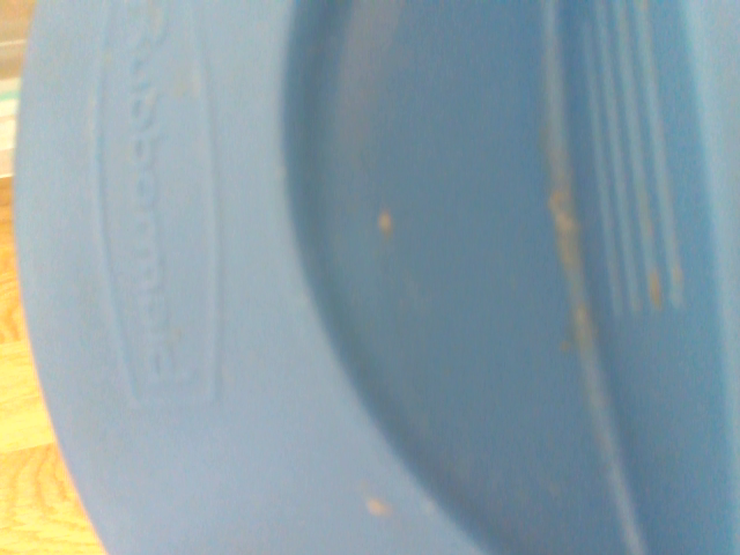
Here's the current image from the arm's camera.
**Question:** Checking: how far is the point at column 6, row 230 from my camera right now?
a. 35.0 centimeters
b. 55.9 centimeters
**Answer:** a

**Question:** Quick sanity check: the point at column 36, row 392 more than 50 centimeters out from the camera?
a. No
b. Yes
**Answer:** a

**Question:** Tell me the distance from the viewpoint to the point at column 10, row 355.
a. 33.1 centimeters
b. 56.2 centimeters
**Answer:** a

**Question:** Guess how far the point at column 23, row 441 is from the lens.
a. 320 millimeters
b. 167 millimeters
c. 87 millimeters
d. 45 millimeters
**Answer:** a

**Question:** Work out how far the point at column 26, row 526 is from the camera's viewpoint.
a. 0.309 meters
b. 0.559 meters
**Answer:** a

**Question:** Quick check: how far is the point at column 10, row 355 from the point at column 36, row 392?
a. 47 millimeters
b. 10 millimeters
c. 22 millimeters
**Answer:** c

